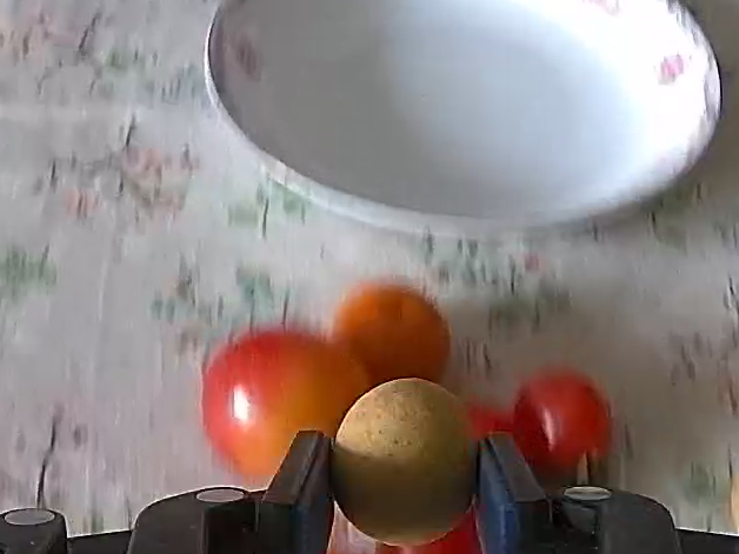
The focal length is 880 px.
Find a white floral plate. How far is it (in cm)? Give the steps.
Location: (454, 77)
Edge pixels: (208, 77), (719, 77)
Span in pixels = 719 - 208 = 511 px
True span ≈ 18.3 cm
Distance = focal length * true span / span in pixels = 880 * 18.3 / 511 = 31.5 cm
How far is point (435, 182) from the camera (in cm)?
29.9
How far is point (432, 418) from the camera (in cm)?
14.2
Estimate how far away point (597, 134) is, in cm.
32.2
